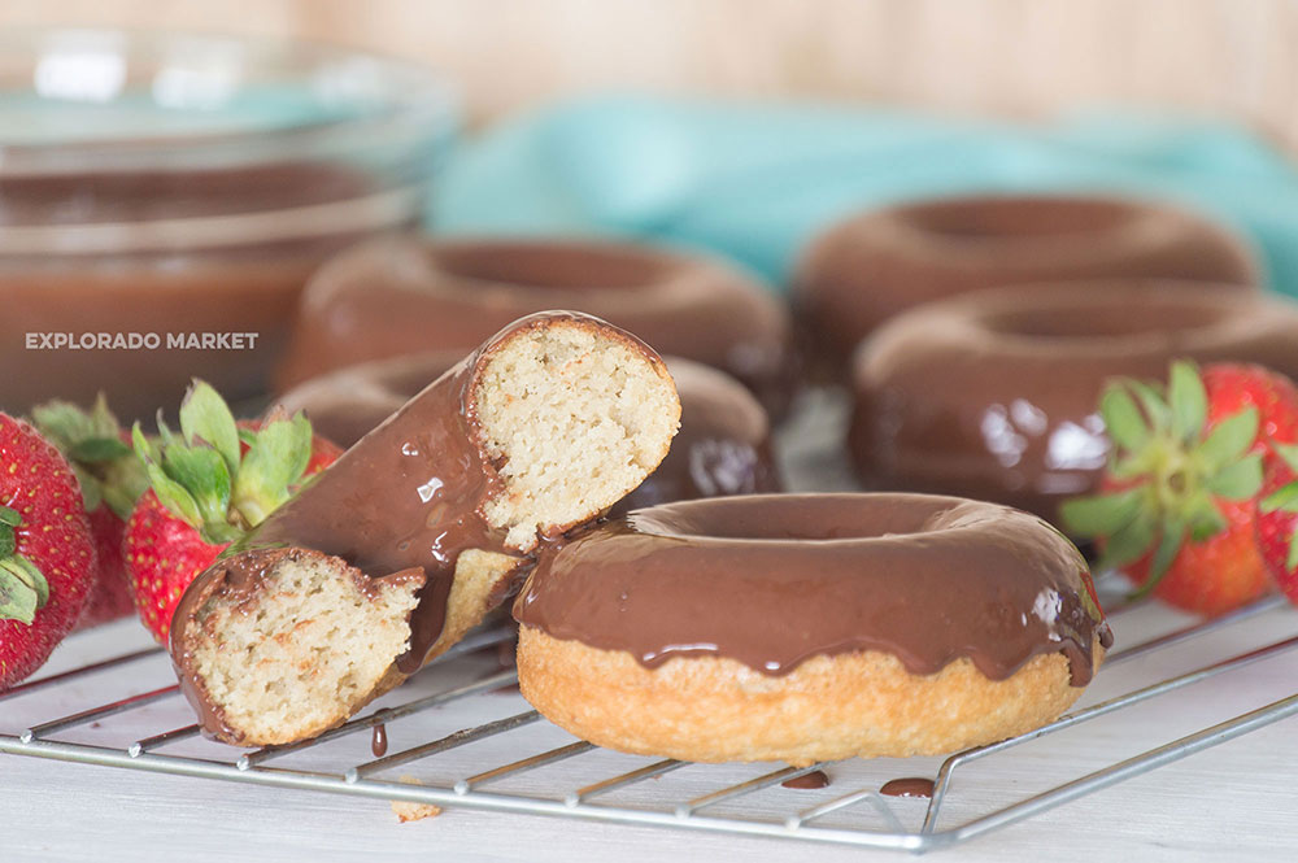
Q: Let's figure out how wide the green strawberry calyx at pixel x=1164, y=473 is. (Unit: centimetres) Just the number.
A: 3.1
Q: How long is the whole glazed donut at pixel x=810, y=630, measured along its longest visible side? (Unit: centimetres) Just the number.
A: 7.5
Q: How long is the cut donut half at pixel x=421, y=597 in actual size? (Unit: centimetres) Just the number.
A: 7.7
